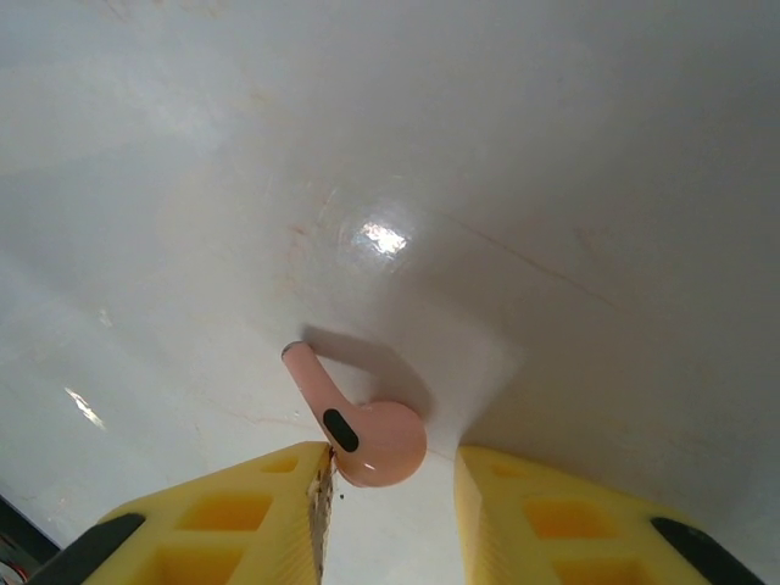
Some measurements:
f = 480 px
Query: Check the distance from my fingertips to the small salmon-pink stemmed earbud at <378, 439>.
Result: Approximately 14 mm.
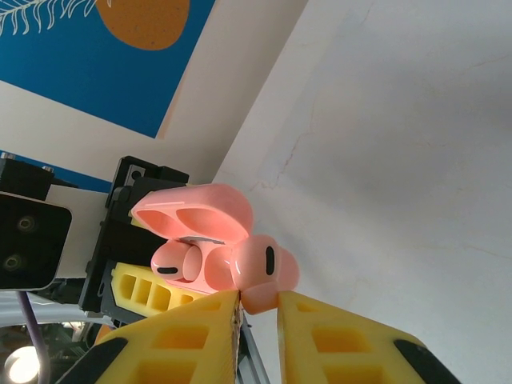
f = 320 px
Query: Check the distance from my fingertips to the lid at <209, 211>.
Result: Approximately 33 mm.
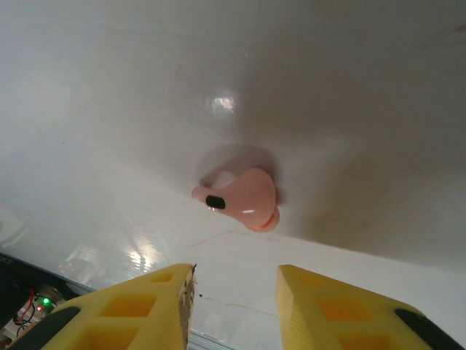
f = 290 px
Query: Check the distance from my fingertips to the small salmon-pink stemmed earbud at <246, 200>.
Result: Approximately 30 mm.
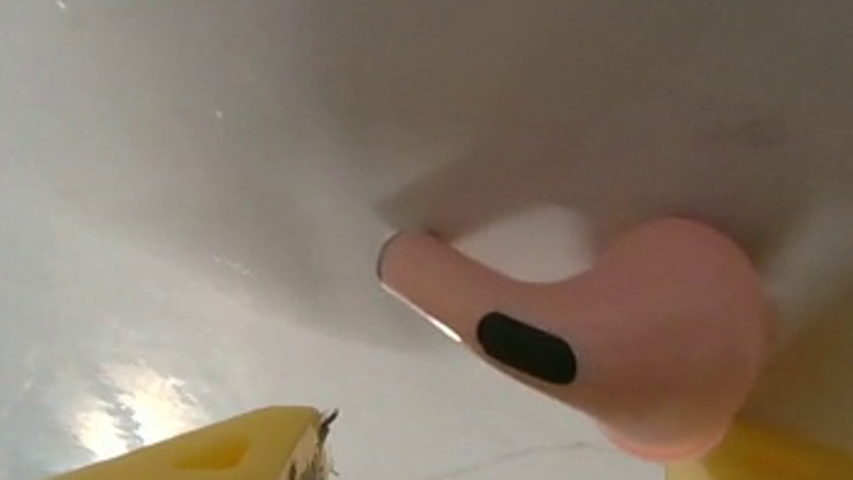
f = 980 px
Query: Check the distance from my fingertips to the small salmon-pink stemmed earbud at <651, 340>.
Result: Approximately 31 mm.
